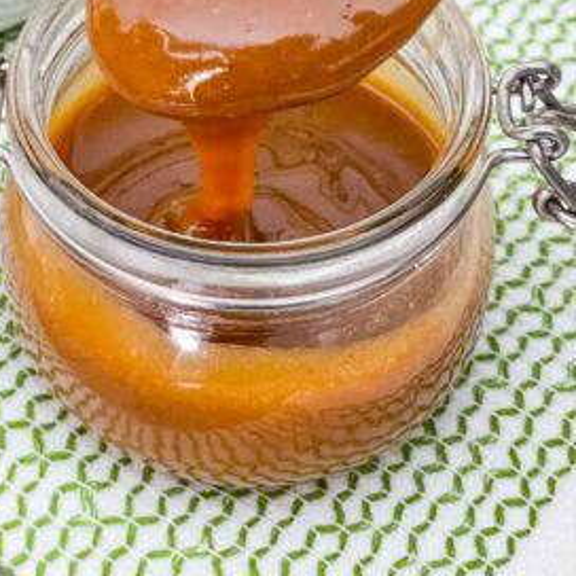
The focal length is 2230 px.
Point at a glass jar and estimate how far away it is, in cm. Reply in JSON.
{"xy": [246, 303], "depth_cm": 34.6}
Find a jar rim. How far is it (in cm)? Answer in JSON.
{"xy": [210, 253], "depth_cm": 34.2}
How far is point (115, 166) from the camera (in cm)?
38.4
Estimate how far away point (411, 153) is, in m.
0.386
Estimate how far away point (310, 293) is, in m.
0.345
